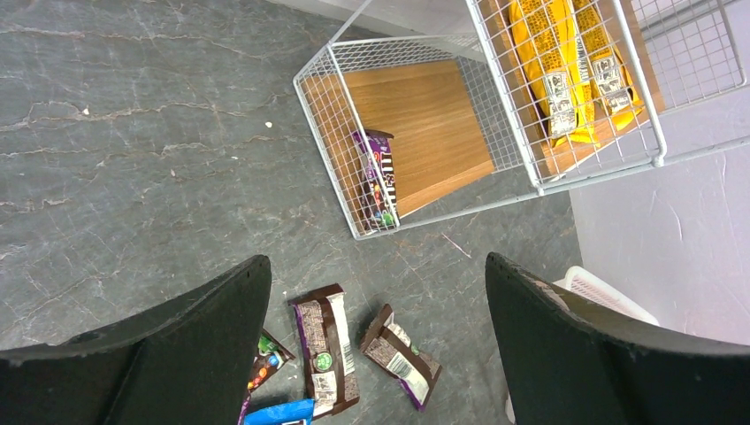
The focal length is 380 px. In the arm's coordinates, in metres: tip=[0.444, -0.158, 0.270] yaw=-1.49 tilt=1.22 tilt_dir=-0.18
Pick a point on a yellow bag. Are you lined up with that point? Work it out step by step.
Yellow bag: pixel (555, 70)
Going straight down, the gripper lands at: (214, 292)
Offset right in the picture ≈ 0.133 m
Offset up in the picture ≈ 0.134 m
Picture right, in the arm's axes = (cos(yaw), sin(yaw)) = (cos(-1.49), sin(-1.49)) = (0.081, -0.997)
Picture up, in the arm's axes = (-sin(yaw), cos(yaw)) = (0.997, 0.081)
Move = offset right · picture right + offset up · picture up = 0.133 · (0.081, -0.997) + 0.134 · (0.997, 0.081) = (0.144, -0.122) m
New position = tip + move = (0.444, -0.158) + (0.144, -0.122) = (0.588, -0.280) m
Length of the move = √(0.144² + (-0.122)²) = 0.189 m
Lined up (within 0.02 m)? 0.189 ≥ 0.02, so no
